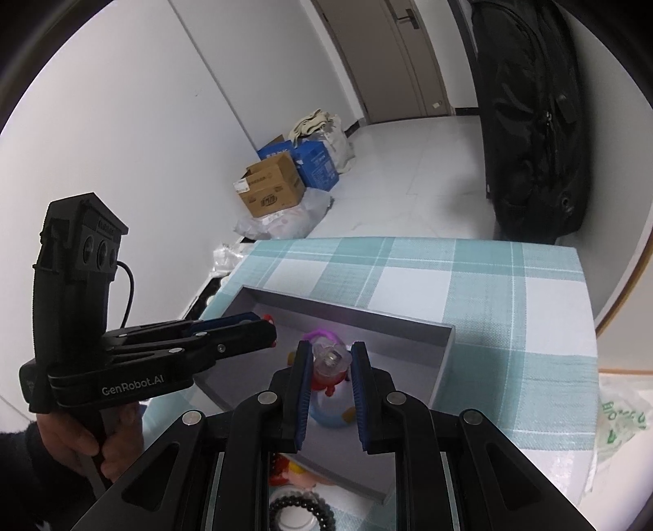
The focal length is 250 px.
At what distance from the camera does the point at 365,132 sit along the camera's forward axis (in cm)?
196.8

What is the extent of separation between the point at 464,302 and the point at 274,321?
0.176 m

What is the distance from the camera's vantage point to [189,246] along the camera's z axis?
97.3 cm

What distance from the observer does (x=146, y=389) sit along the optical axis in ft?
0.267

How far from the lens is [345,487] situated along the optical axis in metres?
0.085

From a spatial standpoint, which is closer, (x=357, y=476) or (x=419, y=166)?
(x=357, y=476)

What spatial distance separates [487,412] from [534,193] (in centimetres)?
30.4

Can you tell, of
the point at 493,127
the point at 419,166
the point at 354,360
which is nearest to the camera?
the point at 354,360

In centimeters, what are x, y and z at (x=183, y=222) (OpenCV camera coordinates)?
(-64.5, -26.5, 93.0)

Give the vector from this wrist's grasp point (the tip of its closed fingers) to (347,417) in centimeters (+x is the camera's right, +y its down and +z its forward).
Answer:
(0.9, 5.7, 2.9)

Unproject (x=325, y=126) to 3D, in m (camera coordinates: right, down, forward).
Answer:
(-0.035, -0.889, 1.230)

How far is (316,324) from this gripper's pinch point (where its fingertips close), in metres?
0.073

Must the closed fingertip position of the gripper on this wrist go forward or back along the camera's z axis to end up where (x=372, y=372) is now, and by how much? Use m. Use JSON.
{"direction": "back", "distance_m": 0.036}

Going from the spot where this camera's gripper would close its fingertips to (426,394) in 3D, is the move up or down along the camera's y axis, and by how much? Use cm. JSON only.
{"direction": "down", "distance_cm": 4.0}

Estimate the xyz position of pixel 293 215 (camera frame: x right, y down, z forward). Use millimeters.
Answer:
(-170, -302, 1070)

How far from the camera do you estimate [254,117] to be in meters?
1.136

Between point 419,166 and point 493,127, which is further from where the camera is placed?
point 419,166

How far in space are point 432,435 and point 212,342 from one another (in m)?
0.114

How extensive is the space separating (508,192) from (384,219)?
72.4 centimetres

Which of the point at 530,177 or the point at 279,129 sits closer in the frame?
the point at 530,177

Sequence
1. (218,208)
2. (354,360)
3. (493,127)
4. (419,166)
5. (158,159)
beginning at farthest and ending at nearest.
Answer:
(419,166), (218,208), (158,159), (493,127), (354,360)

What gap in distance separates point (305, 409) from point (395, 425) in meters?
0.031

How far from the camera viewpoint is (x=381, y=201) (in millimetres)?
1110

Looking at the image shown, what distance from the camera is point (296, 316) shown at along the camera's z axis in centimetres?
21.1

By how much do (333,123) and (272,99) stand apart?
1.383ft

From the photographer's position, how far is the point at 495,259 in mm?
204

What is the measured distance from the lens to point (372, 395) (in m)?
0.080
